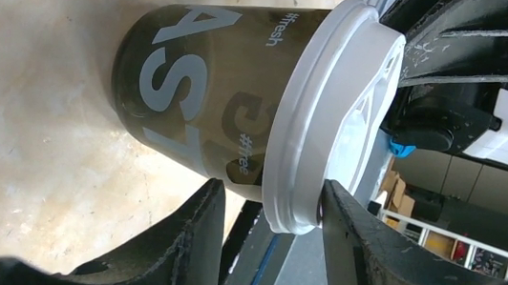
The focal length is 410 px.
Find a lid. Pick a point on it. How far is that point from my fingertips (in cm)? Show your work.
Where the fingertips would meet: at (271, 190), depth ≈ 14.9 cm
Lid: at (341, 86), depth ≈ 12.7 cm
Ahead = object depth − fingertip depth = 12.7 − 14.9 = -2.2 cm
Right of the fingertips ≈ 2.1 cm
Down from the fingertips ≈ -3.5 cm
Total distance = √(ahead² + right² + down²) = √((-2.2)² + 2.1² + (-3.5)²) = 4.6 cm
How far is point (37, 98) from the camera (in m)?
0.149
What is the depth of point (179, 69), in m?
0.150
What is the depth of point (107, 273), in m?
0.067
